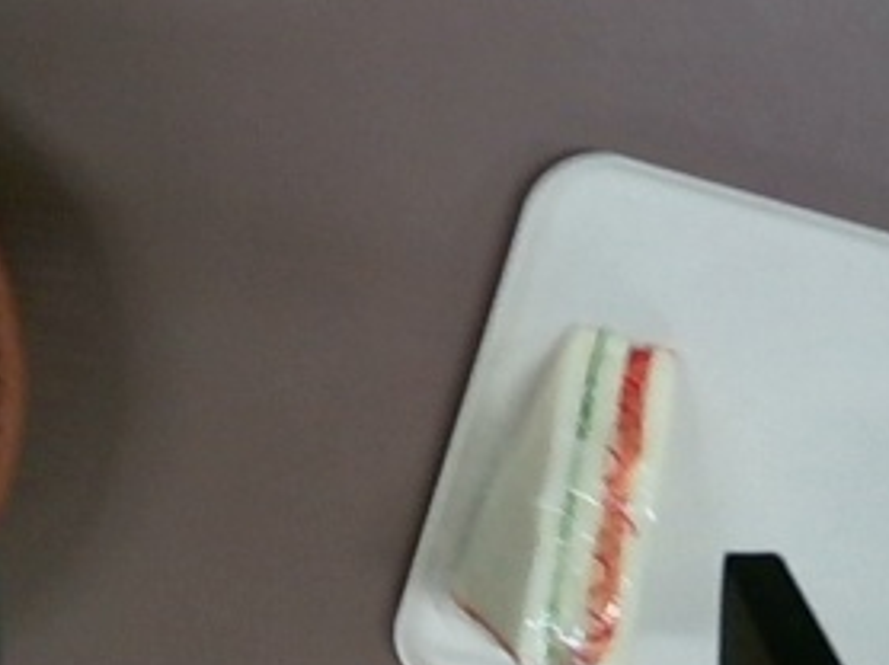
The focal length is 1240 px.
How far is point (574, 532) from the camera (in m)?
0.501
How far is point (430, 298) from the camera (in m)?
0.546
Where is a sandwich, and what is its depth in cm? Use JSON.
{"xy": [590, 497], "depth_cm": 50.9}
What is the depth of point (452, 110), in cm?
53.0
